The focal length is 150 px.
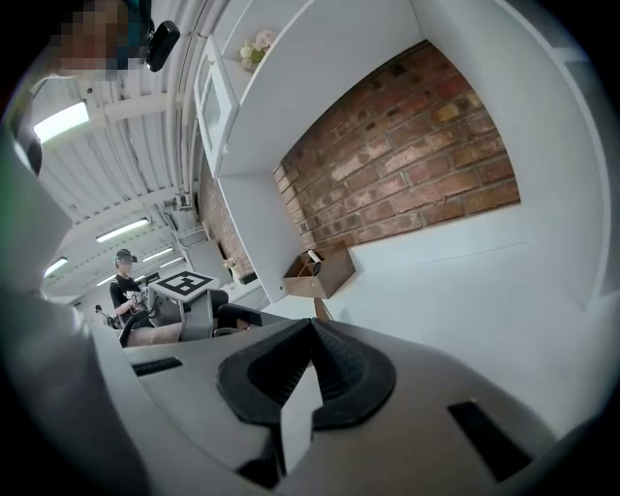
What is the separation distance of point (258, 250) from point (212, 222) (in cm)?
230.5

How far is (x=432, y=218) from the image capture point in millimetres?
333

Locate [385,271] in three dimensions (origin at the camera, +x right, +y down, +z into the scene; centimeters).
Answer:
(20.6, 7.0, 38.1)

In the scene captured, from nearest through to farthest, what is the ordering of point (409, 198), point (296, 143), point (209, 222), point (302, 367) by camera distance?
point (302, 367)
point (409, 198)
point (296, 143)
point (209, 222)

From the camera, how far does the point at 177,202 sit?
2.316 m

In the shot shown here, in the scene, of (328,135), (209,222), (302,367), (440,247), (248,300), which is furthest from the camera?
(209,222)

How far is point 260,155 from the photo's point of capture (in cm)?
45.5

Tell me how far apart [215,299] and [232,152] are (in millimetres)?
436

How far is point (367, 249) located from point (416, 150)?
0.311m

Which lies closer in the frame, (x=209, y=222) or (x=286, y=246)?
(x=286, y=246)

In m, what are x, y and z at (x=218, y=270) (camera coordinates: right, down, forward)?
(-1.529, 0.393, 2.155)

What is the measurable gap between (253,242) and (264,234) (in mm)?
56

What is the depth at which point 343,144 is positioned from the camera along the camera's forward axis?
0.423 metres

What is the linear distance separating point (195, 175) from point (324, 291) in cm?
293.9

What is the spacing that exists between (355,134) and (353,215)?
0.890 feet

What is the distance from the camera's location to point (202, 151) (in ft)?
5.047

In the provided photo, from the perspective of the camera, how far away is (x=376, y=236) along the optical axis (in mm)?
471

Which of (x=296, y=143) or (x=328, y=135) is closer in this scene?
(x=328, y=135)

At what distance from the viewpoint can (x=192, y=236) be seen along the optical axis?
2.634 meters

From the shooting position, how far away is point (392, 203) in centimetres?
39.7

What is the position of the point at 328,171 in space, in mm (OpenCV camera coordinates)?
(64, -276, 502)

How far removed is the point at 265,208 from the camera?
21.86 inches
